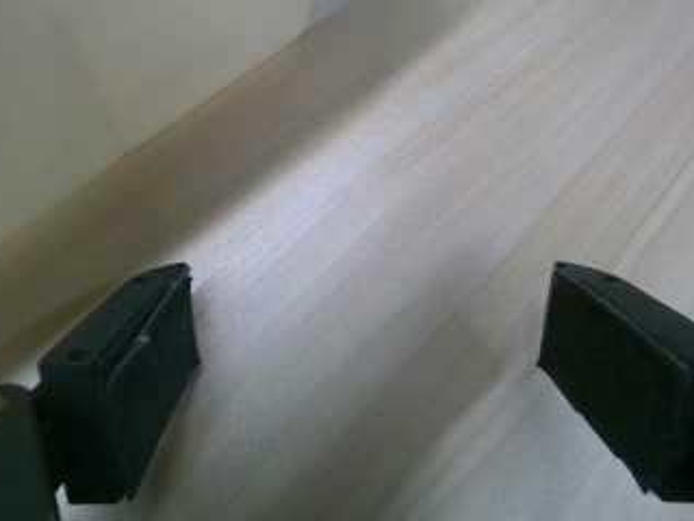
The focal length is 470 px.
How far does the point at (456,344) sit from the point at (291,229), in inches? About 1.9 inches, straight-line.
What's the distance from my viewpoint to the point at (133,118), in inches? 4.2 inches from the camera.
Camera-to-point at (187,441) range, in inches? It's roughly 3.8 inches from the lens.
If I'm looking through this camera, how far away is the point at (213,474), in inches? It's roughly 3.7 inches from the lens.
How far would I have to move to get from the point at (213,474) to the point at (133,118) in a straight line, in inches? approx 3.2 inches
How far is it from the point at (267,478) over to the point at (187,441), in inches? Roughly 0.7 inches.
